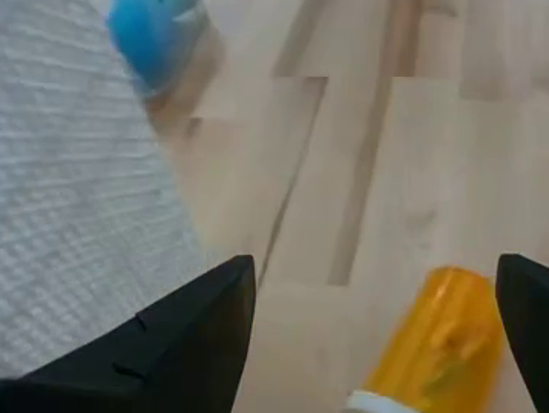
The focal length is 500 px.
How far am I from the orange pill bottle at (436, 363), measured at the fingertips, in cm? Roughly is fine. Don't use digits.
Seven centimetres
